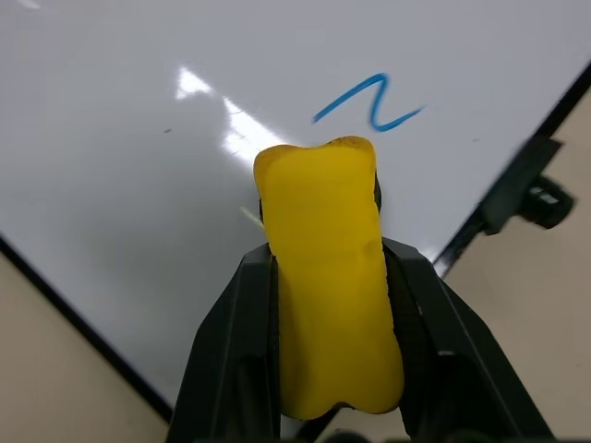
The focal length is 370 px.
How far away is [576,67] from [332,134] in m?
0.08

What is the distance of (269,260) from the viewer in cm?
8.2

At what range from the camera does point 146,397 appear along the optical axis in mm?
117

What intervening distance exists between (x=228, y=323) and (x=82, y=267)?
0.09 m

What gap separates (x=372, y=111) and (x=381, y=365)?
0.09 metres

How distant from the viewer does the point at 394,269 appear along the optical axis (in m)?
0.08

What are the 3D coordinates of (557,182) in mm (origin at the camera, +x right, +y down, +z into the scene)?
(90, -13, 122)

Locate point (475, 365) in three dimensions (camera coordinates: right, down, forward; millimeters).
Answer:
(31, 24, 61)

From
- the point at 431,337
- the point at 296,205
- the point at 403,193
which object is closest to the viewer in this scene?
the point at 431,337

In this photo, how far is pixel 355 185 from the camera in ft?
0.29

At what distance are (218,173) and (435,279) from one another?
0.266 feet

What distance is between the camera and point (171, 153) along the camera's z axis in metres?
0.13

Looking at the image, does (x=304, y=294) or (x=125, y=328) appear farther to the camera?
(x=125, y=328)

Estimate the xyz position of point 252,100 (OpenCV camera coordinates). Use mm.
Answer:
(-14, -43, 130)

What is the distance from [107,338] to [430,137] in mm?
128

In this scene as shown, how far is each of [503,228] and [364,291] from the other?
69 mm

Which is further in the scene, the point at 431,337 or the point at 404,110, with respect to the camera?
the point at 404,110

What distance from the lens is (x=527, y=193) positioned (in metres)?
0.11

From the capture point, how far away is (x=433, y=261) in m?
0.11

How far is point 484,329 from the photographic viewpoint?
0.07m

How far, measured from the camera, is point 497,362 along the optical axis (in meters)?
0.06

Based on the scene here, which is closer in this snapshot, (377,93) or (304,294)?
(304,294)

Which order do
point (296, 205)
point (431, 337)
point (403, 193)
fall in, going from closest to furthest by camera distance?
point (431, 337) → point (296, 205) → point (403, 193)
